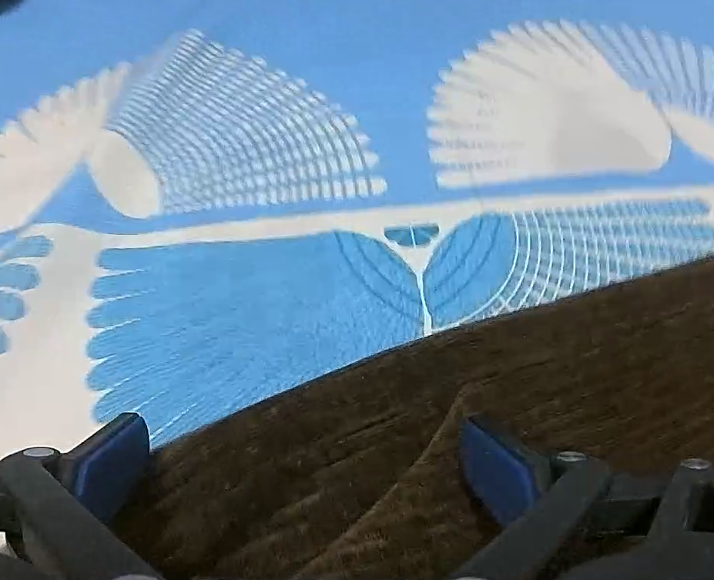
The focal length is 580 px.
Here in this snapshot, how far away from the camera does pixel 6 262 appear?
9.33 inches

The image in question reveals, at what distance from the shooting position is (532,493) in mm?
101

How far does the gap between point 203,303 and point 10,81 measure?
0.937ft

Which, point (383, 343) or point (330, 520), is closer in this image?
point (330, 520)

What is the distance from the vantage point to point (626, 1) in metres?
0.35

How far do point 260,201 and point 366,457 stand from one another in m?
0.13

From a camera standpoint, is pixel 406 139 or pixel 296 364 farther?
pixel 406 139

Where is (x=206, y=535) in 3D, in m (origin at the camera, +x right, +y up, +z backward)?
(-0.039, -0.066, -0.140)

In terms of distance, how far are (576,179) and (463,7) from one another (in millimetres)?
174

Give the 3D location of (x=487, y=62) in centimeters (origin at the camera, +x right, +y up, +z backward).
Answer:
(7.6, 12.9, -30.3)

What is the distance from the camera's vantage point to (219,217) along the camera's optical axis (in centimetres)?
24.3

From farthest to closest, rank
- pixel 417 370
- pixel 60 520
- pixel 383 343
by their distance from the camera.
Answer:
pixel 383 343 > pixel 417 370 > pixel 60 520

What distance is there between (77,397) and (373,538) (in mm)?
123

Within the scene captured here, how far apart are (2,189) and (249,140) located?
144 mm

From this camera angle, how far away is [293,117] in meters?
0.28

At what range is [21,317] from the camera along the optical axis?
0.22 m

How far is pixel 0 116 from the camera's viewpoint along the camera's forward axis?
0.32m

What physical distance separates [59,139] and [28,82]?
102 millimetres

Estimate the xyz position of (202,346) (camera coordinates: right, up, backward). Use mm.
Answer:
(-57, -21, -205)

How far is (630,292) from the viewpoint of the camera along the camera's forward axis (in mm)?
192

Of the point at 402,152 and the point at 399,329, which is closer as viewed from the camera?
the point at 399,329

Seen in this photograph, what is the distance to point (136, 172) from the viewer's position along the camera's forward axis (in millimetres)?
266

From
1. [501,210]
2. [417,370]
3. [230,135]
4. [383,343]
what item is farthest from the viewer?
[230,135]
